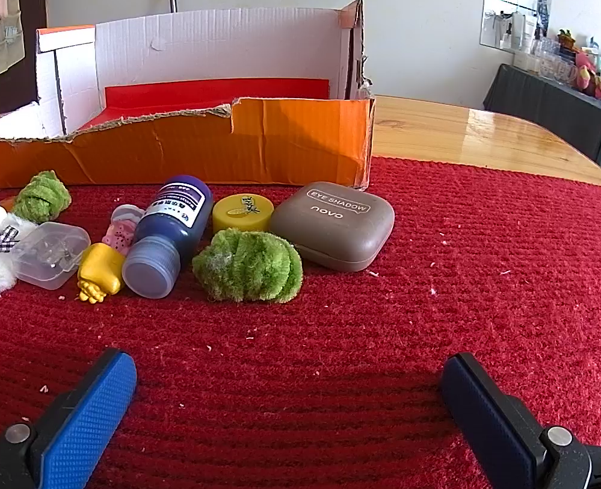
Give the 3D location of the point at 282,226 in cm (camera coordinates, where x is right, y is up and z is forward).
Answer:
(-0.8, 0.7, 15.5)

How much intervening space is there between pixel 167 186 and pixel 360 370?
110 millimetres

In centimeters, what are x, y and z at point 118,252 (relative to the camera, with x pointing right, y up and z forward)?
(-7.3, -0.3, 13.6)

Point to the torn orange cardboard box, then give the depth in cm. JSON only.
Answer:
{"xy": [182, 148], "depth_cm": 18.8}

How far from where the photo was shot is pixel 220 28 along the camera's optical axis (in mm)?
334

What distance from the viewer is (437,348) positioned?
12.0 cm

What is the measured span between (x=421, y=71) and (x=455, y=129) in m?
1.004

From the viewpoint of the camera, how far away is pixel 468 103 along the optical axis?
124.6 centimetres

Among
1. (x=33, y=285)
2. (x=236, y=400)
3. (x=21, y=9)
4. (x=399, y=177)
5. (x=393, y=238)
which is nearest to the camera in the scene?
(x=236, y=400)

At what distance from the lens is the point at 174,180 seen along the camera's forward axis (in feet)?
0.522

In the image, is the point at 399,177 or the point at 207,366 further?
the point at 399,177

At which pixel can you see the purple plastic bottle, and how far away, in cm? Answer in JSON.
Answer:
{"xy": [167, 235], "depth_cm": 13.6}

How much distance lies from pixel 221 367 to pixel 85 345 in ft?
0.166

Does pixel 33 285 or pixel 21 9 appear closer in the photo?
pixel 33 285

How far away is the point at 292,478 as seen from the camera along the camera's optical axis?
0.267 feet

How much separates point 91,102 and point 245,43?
0.181 m

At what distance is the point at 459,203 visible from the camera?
0.691ft

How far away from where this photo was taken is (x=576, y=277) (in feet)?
0.506

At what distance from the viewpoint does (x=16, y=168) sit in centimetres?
19.6
